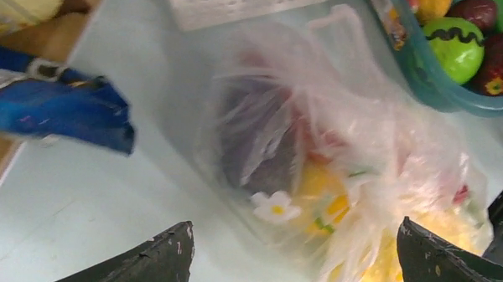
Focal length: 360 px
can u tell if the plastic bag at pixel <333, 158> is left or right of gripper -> right
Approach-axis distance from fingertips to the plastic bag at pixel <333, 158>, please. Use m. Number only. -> 0.117
